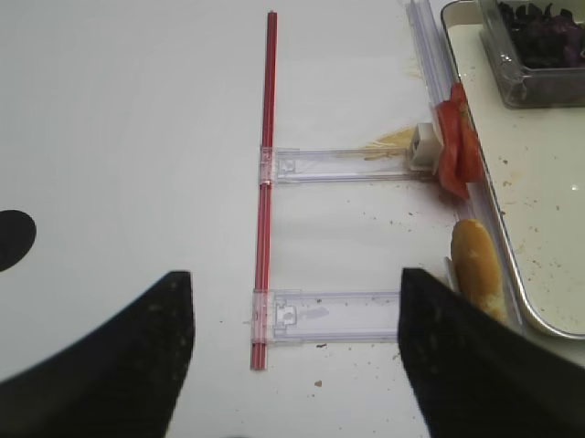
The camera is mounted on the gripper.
Compare point (97,87) with point (197,343): which one is closer to the camera?
Answer:
point (197,343)
Compare point (25,99) with point (207,189): which one is closer to the camera?
Answer:
point (207,189)
Compare point (109,233) with point (404,105): which one is closer to the camera?
Answer:
point (109,233)
Depth of point (387,384) from the viewer, in m?
Answer:
0.30
Could you work out the distance between point (197,343) and point (109,233), in m?
Answer:
0.13
